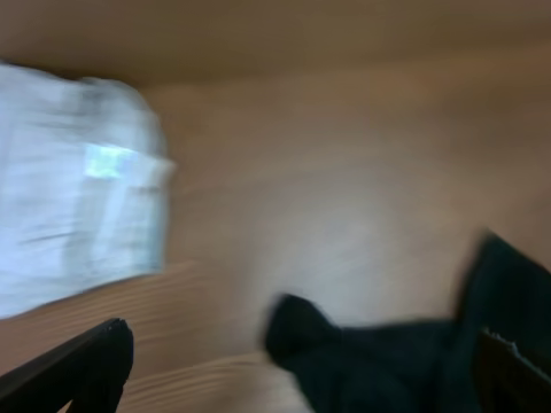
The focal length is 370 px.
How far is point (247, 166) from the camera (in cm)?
50.9
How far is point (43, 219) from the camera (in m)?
0.378
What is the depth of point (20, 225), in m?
0.376
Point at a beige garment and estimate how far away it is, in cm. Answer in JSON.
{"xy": [39, 172], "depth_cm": 40.2}
